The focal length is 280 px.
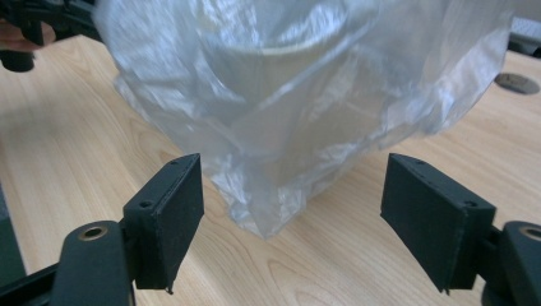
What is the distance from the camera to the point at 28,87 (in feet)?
1.196

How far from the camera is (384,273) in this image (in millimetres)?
192

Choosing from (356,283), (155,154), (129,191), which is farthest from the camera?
(155,154)

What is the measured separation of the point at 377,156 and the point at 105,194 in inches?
9.94

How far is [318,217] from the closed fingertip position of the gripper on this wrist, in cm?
12.4

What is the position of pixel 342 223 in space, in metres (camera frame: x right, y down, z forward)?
(0.058, 0.056, 0.219)

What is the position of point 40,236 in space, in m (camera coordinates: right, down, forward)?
(-0.182, 0.066, 0.218)

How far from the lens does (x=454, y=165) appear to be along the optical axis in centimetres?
25.8

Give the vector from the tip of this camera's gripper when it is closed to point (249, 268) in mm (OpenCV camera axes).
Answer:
(-23, 76, 85)

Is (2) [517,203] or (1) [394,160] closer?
(1) [394,160]

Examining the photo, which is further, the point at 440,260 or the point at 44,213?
the point at 44,213

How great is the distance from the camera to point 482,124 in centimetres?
29.5

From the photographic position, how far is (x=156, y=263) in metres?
0.068

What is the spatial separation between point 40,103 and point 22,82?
0.074 meters

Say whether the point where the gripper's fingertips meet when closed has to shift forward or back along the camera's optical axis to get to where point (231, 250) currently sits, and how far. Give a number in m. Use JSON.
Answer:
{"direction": "forward", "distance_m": 0.094}

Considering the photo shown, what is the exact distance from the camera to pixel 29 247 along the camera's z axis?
212 millimetres

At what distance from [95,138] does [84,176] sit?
0.053 m

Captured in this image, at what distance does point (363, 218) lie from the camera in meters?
0.222

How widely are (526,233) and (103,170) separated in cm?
29.5

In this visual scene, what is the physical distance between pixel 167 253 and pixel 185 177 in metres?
0.022

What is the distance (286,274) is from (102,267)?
0.161 meters

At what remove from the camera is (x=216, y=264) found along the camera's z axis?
200mm

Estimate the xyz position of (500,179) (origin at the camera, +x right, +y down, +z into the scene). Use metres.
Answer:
(0.206, 0.024, 0.246)

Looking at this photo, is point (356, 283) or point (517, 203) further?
point (517, 203)

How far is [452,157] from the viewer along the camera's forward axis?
0.868ft

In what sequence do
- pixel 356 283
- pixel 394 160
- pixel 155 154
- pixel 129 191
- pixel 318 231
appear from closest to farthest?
pixel 394 160
pixel 356 283
pixel 318 231
pixel 129 191
pixel 155 154

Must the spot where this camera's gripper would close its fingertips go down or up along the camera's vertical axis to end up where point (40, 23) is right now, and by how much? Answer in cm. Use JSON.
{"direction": "up", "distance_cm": 11.9}
